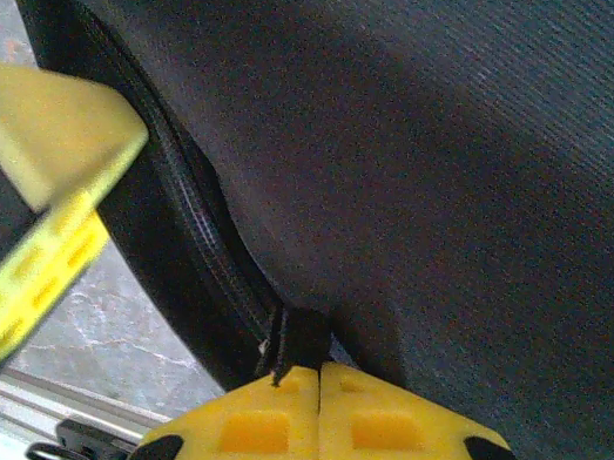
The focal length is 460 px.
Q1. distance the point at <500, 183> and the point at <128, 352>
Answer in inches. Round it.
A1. ~13 in

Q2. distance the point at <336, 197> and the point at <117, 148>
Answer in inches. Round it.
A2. ~2 in

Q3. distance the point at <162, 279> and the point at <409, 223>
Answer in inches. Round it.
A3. ~3 in

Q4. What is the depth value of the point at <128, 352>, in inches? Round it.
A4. ~14 in

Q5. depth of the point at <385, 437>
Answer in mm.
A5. ~73 mm

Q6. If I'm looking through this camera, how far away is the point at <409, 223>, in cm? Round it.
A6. ~10 cm

